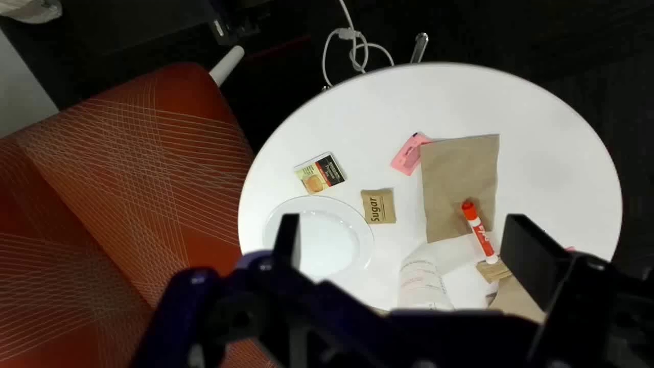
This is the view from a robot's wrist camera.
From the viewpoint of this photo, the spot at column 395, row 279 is 66 cm away.
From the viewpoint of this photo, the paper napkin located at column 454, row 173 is 54 cm away.
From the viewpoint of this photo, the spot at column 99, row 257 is 105 cm away.
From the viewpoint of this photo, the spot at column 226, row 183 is 89 cm away.
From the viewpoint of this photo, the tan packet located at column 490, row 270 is 62 cm away.
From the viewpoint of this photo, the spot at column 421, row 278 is 57 cm away.
